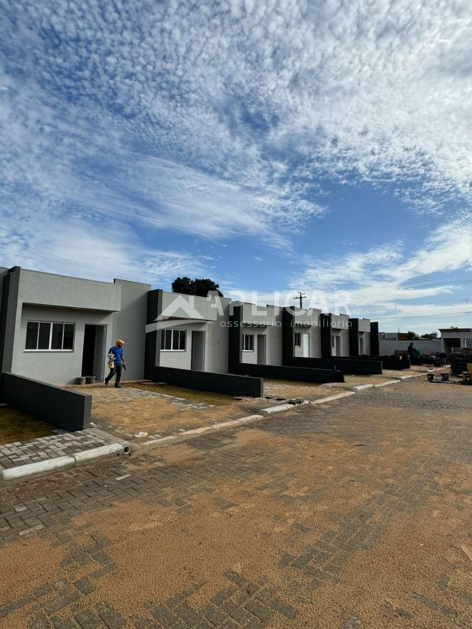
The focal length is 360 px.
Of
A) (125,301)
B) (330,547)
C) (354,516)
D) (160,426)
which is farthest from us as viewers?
(125,301)

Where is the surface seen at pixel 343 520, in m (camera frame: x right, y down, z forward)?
(1.16, 2.23, 3.90)

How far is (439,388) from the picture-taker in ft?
51.6

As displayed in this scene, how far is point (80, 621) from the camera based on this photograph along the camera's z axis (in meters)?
2.58

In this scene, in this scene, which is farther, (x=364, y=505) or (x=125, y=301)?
(x=125, y=301)

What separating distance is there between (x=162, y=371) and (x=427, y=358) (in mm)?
25337

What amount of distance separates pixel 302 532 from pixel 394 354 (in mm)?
35277

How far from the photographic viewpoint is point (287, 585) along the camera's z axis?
9.51ft

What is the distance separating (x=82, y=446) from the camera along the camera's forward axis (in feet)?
21.4

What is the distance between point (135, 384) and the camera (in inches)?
582

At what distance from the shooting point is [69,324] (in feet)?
46.3

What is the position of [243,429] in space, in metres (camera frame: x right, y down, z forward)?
(0.17, 2.59, 8.15)

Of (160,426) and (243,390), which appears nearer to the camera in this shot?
(160,426)

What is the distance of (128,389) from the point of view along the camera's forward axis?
13.4 metres

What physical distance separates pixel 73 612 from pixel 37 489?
110 inches

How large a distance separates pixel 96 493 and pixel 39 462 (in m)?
1.41

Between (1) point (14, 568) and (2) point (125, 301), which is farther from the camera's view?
(2) point (125, 301)

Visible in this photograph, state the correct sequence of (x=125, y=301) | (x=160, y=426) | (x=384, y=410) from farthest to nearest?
(x=125, y=301) > (x=384, y=410) > (x=160, y=426)

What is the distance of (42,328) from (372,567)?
43.5 ft

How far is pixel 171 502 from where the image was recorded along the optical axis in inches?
175

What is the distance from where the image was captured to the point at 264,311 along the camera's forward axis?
21608 mm

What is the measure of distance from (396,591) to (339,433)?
505cm

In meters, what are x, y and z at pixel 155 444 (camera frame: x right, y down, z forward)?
(-1.51, 2.47, 6.97)
